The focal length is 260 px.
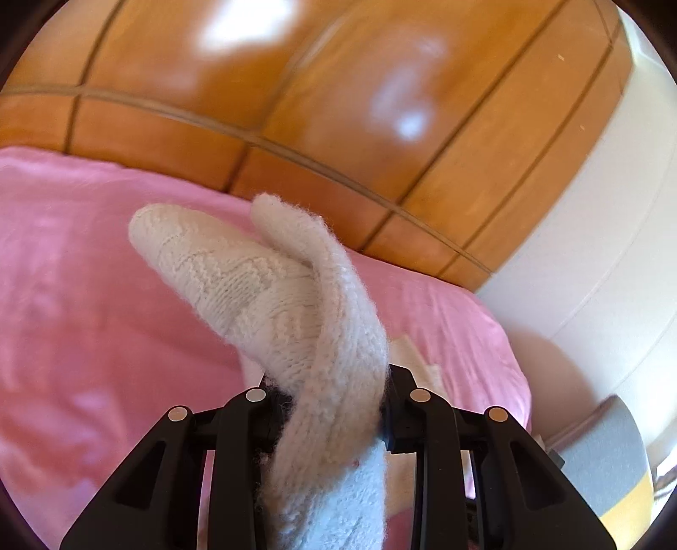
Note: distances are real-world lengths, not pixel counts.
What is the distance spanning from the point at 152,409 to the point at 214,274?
0.551ft

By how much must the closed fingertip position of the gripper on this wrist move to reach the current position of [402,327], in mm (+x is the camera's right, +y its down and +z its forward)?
(127, 52, 377)

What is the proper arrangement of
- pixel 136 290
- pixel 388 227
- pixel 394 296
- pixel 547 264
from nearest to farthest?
pixel 136 290, pixel 394 296, pixel 388 227, pixel 547 264

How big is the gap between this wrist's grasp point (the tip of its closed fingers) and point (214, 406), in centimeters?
15.9

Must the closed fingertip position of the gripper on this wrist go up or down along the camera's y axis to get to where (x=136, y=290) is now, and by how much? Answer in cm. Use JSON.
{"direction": "up", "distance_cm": 2.7}

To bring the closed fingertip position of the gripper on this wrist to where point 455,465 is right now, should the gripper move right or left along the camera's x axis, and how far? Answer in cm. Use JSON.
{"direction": "right", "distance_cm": 2.8}

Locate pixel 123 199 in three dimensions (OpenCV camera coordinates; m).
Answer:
(-0.323, -0.127, 0.276)

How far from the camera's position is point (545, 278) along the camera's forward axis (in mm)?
878

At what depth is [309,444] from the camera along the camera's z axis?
6.6cm

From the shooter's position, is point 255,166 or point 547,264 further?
point 547,264

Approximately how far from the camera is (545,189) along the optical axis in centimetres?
75.5

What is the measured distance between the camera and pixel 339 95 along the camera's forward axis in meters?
0.396

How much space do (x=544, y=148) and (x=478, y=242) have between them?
0.451 m

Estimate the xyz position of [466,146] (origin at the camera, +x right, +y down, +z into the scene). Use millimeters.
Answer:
(327, -353, 547)

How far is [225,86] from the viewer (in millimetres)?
319

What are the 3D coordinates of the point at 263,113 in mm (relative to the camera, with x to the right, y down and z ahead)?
(-135, -305, 381)

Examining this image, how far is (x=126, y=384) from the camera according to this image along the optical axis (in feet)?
0.527

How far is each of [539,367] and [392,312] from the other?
0.867m

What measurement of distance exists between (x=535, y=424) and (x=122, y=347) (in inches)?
52.59

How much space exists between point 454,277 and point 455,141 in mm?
590

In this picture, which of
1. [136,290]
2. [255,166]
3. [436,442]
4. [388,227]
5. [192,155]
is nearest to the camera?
[436,442]

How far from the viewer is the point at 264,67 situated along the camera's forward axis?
31.6 centimetres

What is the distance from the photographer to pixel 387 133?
481mm

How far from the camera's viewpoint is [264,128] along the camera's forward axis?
15.94 inches

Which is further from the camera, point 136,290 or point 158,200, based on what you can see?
point 158,200

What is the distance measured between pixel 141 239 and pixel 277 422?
0.120 meters
